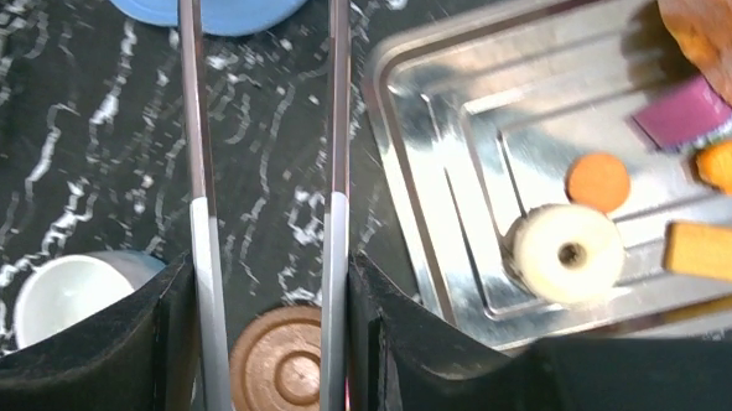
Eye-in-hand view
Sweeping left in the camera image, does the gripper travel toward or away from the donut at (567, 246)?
away from
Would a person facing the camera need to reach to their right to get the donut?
no
